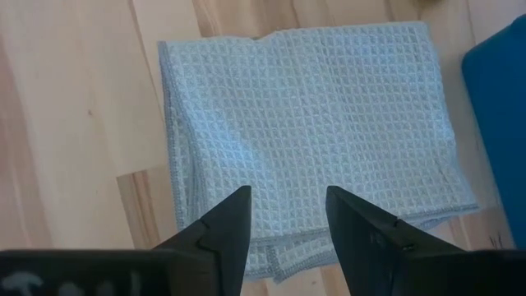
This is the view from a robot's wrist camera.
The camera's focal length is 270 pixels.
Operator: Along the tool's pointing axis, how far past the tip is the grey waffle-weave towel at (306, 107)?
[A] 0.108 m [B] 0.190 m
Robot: A
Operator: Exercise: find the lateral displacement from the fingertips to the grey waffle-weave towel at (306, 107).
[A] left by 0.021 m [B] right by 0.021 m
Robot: B
